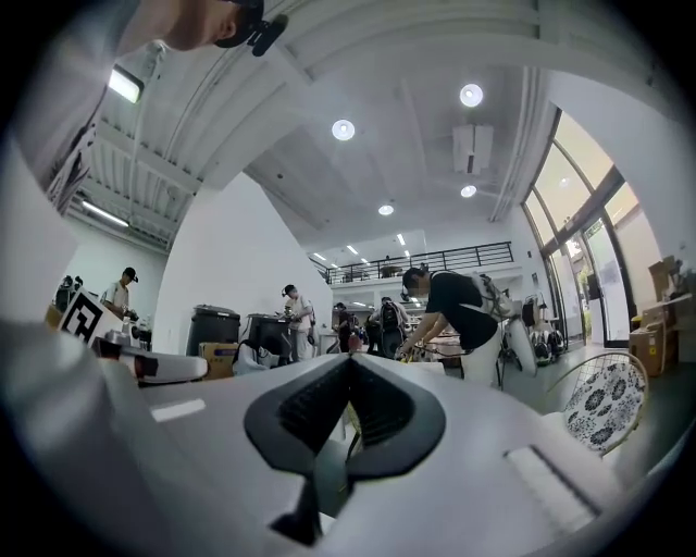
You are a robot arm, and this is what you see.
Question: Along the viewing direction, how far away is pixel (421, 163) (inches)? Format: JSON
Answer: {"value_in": 169.1}

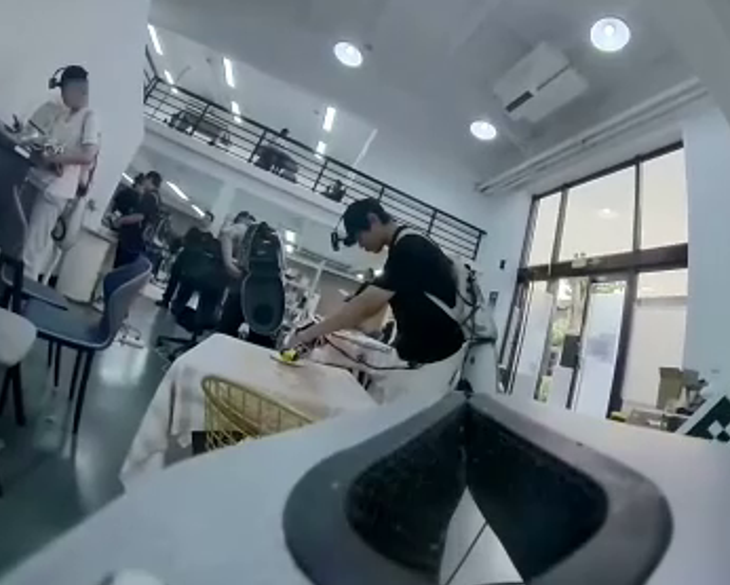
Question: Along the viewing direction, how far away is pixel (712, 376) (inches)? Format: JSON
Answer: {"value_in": 76.1}

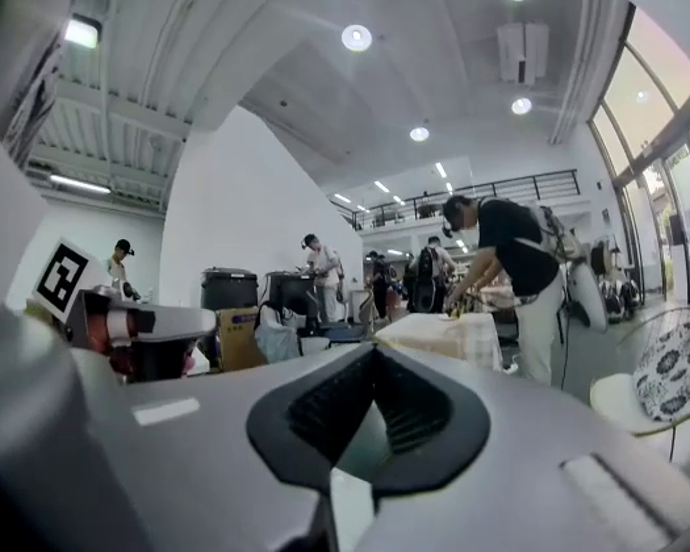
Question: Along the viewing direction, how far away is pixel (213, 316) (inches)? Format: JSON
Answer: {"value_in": 6.9}

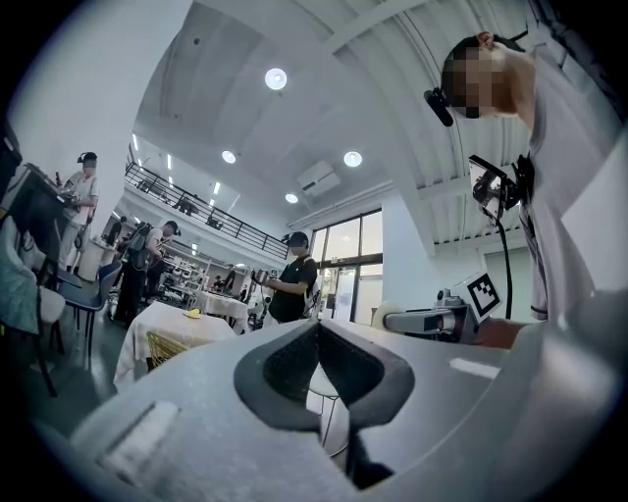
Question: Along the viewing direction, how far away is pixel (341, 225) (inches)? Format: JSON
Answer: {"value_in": 231.9}

